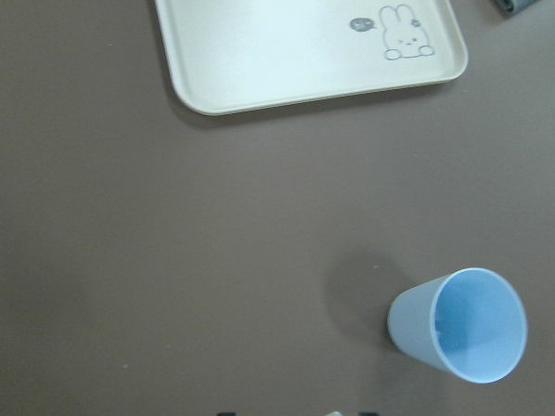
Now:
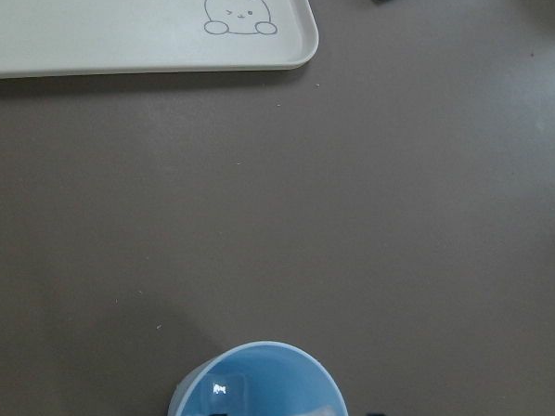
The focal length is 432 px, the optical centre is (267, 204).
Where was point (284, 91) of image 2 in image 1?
[442, 99]
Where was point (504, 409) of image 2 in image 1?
out of view
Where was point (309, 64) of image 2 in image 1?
[458, 76]
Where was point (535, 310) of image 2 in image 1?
out of view
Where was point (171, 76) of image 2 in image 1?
[366, 95]
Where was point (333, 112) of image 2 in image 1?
[478, 113]
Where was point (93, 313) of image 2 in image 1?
[340, 256]
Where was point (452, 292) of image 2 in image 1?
out of view
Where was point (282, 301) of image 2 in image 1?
[452, 251]
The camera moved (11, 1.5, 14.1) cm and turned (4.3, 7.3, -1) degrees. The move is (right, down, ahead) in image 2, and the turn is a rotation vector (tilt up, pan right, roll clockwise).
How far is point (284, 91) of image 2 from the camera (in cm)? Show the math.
Same point in image 1: (442, 99)
Lens distortion: small
Corrected for the turn = (442, 99) rotated by (-4.3, -7.3, 1) degrees = (380, 139)
Disparity in x = 380 - 284 = 96 px
Pixels from centre = 380 - 267 = 113 px
Depth = (focal length · move right - pixels from centre · move ahead) / disparity = (432 · 11 - 113 · 14.1) / 96 = (4752 - 1593.3) / 96 = 3158.7 / 96 = 32.9 cm
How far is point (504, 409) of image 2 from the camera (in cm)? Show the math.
Same point in image 1: out of view, so can't triangulate
Depth ≈ 31.2 cm
